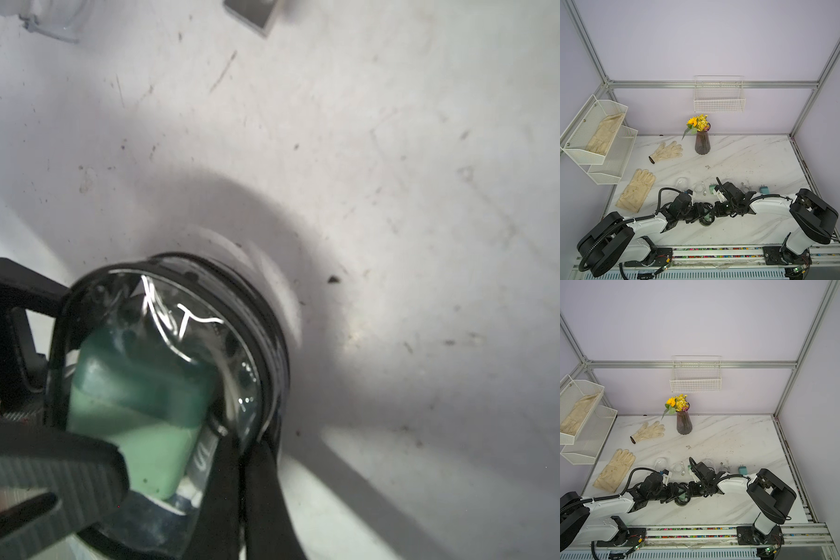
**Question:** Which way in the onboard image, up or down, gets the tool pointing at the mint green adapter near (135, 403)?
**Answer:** up

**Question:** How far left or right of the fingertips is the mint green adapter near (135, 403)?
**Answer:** 1.2 inches left

